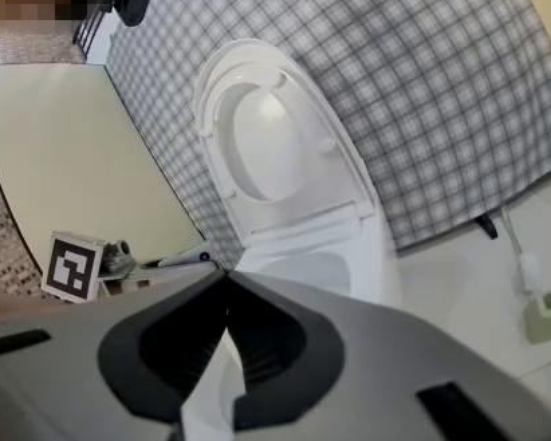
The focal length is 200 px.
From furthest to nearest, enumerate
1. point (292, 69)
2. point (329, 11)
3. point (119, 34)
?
point (119, 34), point (329, 11), point (292, 69)

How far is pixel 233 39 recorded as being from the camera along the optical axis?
52.3cm

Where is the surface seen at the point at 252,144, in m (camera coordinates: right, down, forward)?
(-0.058, -0.210, 0.531)

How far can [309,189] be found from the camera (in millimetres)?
471

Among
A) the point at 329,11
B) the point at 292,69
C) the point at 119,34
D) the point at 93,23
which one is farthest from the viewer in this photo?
the point at 93,23

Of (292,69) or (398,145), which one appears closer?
(292,69)

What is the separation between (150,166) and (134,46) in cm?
73.1

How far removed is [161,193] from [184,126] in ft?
1.557

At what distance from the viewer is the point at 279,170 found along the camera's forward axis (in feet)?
1.753

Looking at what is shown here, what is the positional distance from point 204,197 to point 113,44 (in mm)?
1161

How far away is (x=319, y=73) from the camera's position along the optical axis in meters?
0.540

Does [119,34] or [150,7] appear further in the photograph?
[119,34]

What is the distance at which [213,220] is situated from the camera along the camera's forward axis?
1135 millimetres

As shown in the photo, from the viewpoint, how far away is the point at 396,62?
0.470m

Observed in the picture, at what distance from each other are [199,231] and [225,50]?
3.571 feet

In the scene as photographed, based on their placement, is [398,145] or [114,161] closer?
[398,145]

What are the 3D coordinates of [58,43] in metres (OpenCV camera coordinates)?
(-3.161, -2.565, 1.146)

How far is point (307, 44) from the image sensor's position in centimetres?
49.6

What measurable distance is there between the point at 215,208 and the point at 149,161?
53.7 cm

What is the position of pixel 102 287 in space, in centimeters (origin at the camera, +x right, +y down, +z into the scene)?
(-16.3, 7.6, 15.5)

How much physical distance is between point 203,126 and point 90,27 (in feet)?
10.768

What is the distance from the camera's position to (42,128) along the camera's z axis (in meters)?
0.495

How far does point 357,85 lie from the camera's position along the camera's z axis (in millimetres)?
535
